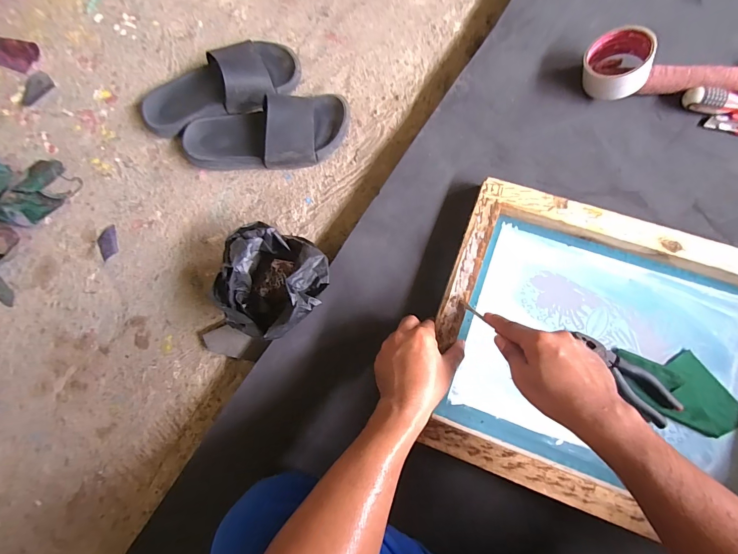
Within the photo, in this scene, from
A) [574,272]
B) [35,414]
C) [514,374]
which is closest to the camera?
[514,374]

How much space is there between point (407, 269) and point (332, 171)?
0.713 feet

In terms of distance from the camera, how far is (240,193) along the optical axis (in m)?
0.612

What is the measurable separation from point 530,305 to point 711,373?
0.775 ft

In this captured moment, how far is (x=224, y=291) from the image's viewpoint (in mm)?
516

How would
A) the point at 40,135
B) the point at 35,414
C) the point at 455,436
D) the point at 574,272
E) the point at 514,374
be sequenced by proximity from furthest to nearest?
the point at 40,135 → the point at 35,414 → the point at 574,272 → the point at 455,436 → the point at 514,374

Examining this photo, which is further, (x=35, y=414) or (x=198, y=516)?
(x=35, y=414)

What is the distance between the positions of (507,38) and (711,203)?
383 millimetres

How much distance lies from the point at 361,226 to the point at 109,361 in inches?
18.34

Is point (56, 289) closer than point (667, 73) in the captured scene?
No

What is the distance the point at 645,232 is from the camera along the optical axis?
0.478m

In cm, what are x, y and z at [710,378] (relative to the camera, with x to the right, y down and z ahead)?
(44.5, 13.2, 46.8)

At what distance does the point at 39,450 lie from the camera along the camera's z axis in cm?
56.8

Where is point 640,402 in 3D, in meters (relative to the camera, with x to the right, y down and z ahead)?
(0.349, 0.161, 0.461)

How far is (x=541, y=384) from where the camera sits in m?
0.363

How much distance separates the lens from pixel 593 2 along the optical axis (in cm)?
55.7

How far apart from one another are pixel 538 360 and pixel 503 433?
175mm

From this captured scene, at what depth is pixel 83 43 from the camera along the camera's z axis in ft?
2.146

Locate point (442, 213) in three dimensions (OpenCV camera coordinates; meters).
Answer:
(0.109, -0.095, 0.536)

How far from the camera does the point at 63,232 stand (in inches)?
24.27

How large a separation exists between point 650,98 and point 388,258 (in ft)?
1.465

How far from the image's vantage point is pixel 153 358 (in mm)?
581

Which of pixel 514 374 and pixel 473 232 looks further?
pixel 473 232
